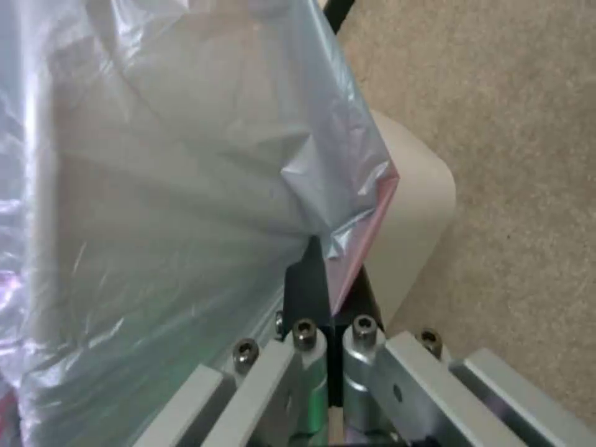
more remote of pixel [493, 48] and pixel [558, 268] = Pixel [493, 48].
closest to lens, pixel [544, 77] or pixel [413, 98] = Pixel [544, 77].
pixel [517, 56] camera depth = 39.2 cm.
pixel [544, 77] distance from pixel [413, 98] = 18.1 cm.
lens-to-pixel [553, 135] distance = 33.8 cm.
pixel [547, 333] distance from viewpoint = 30.4 cm.
distance pixel [558, 268] to pixel [553, 135] = 11.5 cm.
